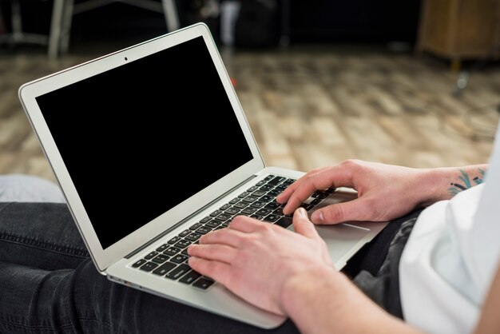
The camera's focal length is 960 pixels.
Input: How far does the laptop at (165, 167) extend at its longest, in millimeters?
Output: 383 millimeters
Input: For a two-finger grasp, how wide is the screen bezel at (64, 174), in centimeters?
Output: 26.5 centimeters
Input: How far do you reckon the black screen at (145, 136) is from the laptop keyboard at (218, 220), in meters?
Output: 0.131 meters
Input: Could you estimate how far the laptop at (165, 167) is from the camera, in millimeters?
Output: 1135 millimeters
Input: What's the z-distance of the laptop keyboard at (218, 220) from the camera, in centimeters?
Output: 113.7 centimeters
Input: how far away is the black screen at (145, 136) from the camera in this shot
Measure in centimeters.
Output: 112.1 centimeters
